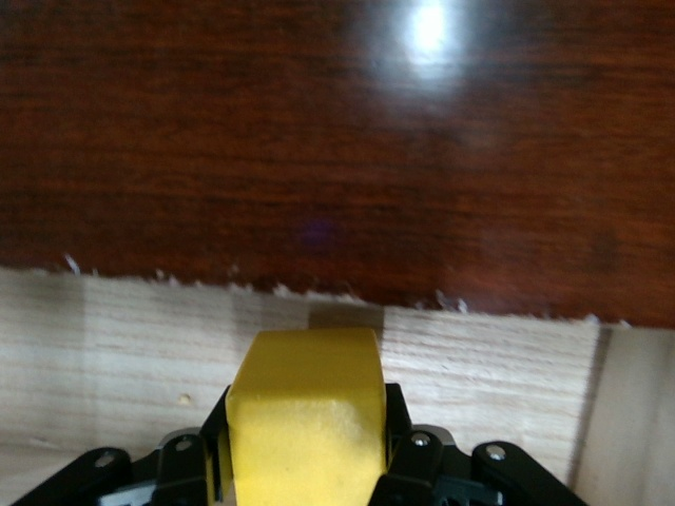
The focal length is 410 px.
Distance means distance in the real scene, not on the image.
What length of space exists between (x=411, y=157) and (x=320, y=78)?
0.026 metres

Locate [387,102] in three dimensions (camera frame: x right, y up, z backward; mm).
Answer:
(10, 33, -88)

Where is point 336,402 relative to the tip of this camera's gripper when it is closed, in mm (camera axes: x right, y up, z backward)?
(10, 16, 42)

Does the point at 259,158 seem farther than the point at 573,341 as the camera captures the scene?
No

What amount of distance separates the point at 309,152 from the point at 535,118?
0.049m

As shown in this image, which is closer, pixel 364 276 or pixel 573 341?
pixel 364 276

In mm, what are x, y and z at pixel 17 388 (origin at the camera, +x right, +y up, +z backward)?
(-154, -64, -193)

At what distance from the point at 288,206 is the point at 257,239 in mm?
10

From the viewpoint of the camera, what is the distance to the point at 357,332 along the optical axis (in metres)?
0.162

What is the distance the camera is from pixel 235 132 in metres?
0.089

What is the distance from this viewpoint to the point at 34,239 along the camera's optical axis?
0.093 metres

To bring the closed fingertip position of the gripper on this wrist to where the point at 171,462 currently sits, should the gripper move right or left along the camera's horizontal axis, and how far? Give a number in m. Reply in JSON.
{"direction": "left", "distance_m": 0.033}

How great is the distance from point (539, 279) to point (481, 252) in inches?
0.58

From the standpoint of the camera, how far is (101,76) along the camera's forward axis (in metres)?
0.089

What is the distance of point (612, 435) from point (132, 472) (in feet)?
0.607

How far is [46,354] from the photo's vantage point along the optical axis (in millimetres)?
190

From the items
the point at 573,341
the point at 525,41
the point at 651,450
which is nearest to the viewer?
the point at 525,41

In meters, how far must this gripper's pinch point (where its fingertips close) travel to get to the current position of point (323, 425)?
0.043

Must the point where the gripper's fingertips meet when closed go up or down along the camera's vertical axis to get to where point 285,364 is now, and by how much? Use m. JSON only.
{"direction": "up", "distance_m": 0.022}

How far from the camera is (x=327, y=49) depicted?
0.285 ft

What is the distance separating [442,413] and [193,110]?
6.59 inches

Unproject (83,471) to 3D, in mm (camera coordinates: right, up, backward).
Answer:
(-64, -54, -101)

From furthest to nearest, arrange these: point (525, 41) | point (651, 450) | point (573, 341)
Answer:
point (573, 341) → point (651, 450) → point (525, 41)

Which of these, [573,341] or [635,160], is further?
[573,341]

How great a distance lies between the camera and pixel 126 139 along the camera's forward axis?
0.090 m

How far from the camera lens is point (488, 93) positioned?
87 mm

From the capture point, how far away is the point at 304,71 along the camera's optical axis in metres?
0.088
